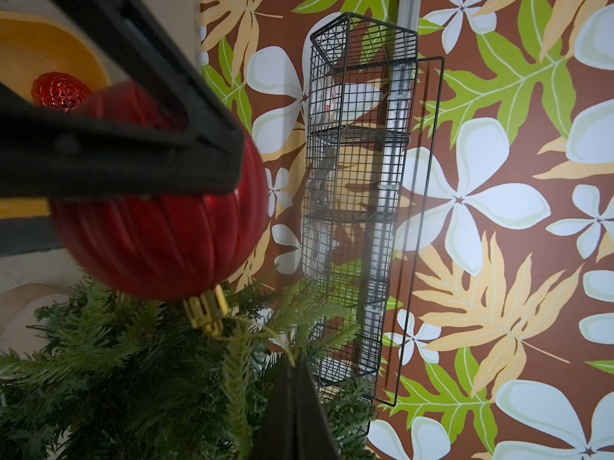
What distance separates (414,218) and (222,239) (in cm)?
44.8

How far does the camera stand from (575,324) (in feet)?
1.349

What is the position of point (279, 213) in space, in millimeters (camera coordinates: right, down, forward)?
(-61, -33, 544)

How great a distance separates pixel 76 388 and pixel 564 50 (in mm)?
615

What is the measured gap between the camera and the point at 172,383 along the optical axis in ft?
0.536

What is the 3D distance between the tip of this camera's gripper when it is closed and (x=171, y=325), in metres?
0.114

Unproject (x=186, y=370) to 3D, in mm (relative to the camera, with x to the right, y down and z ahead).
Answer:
(-80, 87, 167)

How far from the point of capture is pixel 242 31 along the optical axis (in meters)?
0.503

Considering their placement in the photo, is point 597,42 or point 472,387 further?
point 472,387

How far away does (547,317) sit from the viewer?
1.380 ft

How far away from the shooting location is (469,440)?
0.493 metres

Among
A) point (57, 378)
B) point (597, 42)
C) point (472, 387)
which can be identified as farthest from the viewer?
point (472, 387)

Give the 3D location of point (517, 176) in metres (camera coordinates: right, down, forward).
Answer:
(0.312, -0.075, 0.404)

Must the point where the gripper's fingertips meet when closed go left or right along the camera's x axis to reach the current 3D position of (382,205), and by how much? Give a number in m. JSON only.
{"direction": "right", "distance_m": 0.129}

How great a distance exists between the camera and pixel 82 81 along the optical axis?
10.92 inches

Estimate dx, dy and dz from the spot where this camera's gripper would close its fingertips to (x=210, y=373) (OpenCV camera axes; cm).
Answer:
(-5.6, 3.5, 6.6)

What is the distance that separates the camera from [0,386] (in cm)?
15.1

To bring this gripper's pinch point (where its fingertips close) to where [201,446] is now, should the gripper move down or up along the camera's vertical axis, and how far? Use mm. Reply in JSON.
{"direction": "down", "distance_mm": 70}

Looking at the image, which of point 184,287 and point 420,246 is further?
point 420,246

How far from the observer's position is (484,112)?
40.5 centimetres

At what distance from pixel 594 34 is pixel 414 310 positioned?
432mm

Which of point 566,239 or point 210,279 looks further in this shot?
point 566,239

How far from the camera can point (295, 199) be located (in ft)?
1.730

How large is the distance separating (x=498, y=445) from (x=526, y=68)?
576 millimetres

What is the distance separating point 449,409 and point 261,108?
0.645m

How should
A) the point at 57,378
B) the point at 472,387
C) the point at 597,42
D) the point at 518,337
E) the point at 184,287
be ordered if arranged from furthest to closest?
1. the point at 472,387
2. the point at 518,337
3. the point at 597,42
4. the point at 57,378
5. the point at 184,287

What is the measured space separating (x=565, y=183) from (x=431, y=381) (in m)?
0.368
